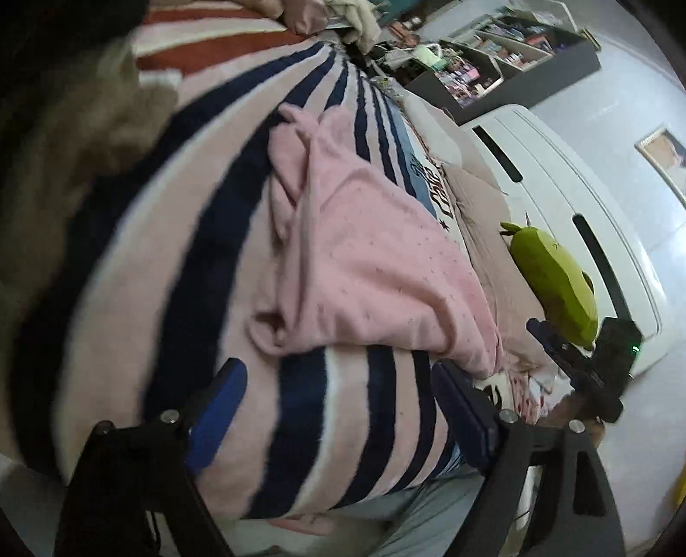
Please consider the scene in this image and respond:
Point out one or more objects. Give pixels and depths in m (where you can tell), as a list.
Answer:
- white headboard (581, 203)
- green plush toy (554, 277): 0.496 m
- striped blanket (175, 256): 0.121 m
- pink garment (363, 273): 0.198 m

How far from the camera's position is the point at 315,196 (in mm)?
198

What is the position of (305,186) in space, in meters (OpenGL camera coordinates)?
(-0.030, 0.074, -0.206)

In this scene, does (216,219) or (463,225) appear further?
(463,225)

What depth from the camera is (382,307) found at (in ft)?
0.628

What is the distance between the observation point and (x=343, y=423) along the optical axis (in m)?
0.148

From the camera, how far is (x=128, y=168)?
0.114m

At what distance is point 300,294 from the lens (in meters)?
0.157

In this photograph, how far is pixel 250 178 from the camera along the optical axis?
7.52 inches

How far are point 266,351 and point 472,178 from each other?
86.0 centimetres

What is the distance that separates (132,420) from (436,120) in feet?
4.163

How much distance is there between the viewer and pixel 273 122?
25.5 centimetres

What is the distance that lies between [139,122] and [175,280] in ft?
0.359

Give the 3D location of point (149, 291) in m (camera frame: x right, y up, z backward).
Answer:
(-0.093, -0.005, -0.104)

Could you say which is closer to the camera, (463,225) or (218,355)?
(218,355)

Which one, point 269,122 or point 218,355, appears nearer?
point 218,355

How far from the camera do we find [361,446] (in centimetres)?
14.9
